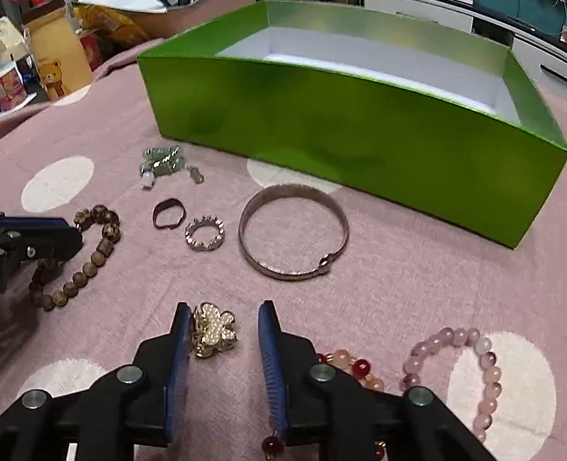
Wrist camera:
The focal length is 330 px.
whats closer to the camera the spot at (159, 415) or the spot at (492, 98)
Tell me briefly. It's the spot at (159, 415).
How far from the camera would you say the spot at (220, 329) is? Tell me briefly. Around 13.3 centimetres.
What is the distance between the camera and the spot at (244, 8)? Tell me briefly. About 28.5 centimetres from the camera.
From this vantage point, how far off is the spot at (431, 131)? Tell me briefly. That's 14.8 centimetres.
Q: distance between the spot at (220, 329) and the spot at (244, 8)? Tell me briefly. I'd say 31.4 centimetres.
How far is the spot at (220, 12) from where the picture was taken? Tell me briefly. 42.8 centimetres.
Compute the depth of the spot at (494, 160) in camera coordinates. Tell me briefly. About 14.0 centimetres.
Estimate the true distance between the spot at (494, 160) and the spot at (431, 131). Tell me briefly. I get 3.7 centimetres.
